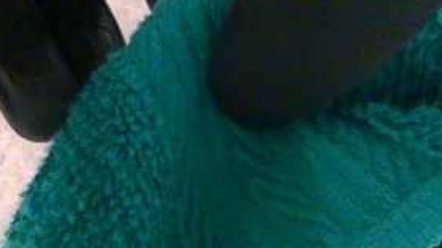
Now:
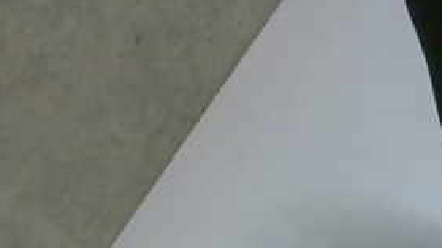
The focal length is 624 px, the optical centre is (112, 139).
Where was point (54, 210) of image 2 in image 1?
out of view
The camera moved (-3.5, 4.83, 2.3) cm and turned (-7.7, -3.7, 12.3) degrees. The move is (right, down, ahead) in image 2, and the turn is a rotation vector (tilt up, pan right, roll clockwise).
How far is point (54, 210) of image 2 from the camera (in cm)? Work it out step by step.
In image 1: out of view, so can't triangulate
Estimated depth: about 64.6 cm
